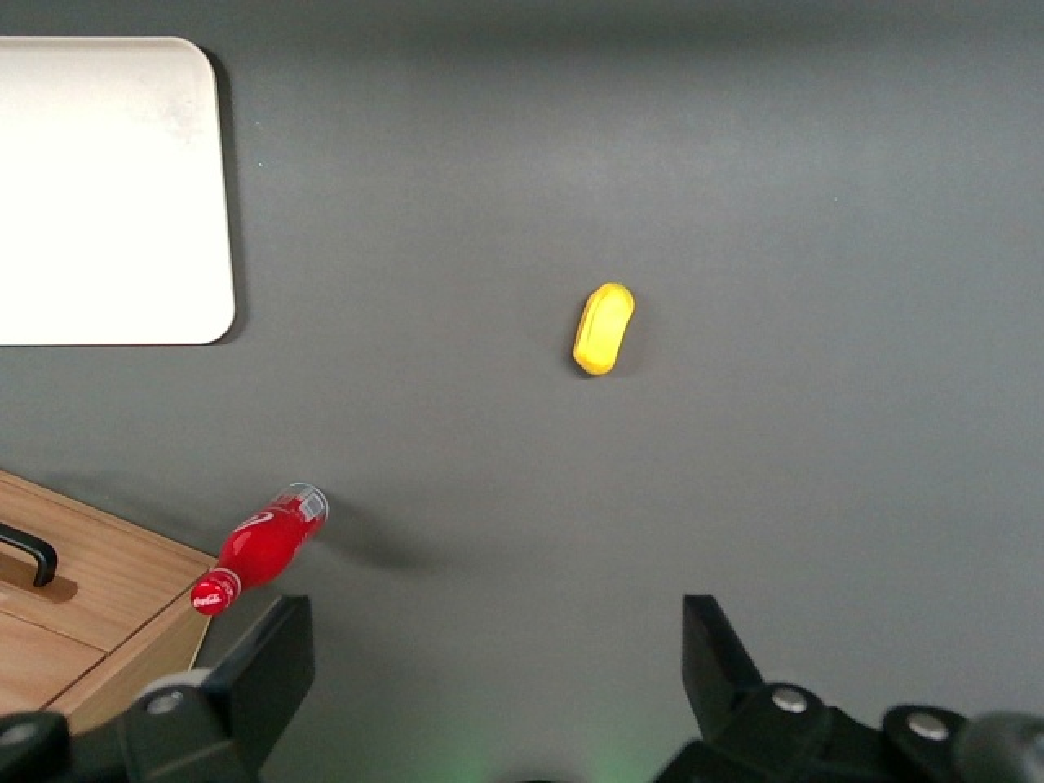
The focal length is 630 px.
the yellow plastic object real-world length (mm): 80
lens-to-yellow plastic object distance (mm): 554
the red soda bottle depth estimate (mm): 507
